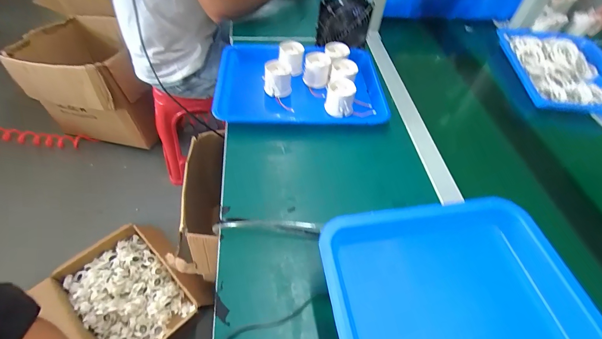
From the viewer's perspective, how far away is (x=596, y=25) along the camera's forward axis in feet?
2.889

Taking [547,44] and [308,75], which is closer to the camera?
[308,75]

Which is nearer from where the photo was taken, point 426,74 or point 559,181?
point 559,181

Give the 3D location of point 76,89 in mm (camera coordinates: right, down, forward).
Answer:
(-838, -298, 1127)

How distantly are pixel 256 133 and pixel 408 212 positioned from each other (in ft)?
1.100

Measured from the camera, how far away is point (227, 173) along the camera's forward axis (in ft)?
2.151

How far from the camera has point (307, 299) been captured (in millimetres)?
387

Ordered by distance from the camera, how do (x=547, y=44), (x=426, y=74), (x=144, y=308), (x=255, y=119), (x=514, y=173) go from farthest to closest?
1. (x=426, y=74)
2. (x=514, y=173)
3. (x=144, y=308)
4. (x=547, y=44)
5. (x=255, y=119)

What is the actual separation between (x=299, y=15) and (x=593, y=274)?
121.9 cm

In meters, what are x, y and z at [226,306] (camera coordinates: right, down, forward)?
(-0.093, 0.170, 0.375)

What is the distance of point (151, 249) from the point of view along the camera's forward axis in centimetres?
108.9

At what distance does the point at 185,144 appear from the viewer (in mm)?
1645

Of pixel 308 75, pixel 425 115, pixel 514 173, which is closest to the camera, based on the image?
pixel 308 75

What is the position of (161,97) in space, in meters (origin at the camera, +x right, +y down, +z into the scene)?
(-0.497, -0.256, 1.075)

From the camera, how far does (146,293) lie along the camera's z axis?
1001mm

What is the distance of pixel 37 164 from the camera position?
5.022 feet

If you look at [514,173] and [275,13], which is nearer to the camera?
[275,13]

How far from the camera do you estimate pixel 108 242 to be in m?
1.068

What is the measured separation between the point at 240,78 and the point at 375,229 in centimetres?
44.0

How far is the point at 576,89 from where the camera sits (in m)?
0.676

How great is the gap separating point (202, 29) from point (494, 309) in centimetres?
95.1

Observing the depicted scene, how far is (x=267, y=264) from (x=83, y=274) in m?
0.917

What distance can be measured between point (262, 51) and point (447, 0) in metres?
0.611
